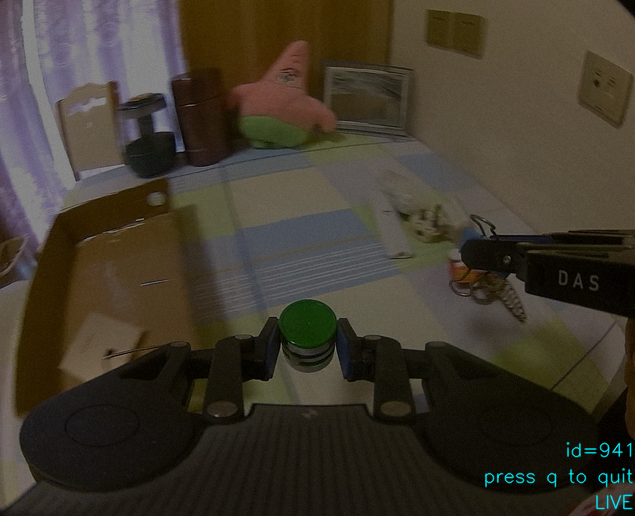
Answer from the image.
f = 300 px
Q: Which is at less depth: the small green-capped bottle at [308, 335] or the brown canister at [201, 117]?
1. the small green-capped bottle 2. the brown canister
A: 1
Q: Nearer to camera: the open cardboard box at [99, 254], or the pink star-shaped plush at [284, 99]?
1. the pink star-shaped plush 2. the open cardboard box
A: 2
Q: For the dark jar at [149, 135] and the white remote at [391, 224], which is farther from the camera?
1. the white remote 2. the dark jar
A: 2
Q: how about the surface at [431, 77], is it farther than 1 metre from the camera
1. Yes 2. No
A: 2
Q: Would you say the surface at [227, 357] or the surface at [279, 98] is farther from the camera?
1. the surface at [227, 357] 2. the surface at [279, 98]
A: 2
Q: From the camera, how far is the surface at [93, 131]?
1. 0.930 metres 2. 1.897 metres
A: 1
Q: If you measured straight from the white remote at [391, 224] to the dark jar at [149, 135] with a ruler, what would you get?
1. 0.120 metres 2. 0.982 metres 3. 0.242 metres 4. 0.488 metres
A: 4
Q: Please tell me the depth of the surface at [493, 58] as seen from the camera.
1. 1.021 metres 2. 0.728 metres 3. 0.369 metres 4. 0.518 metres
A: 3
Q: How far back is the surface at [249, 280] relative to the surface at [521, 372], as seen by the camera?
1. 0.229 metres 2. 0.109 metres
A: 2
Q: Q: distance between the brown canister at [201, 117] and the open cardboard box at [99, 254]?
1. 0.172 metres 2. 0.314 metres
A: 2
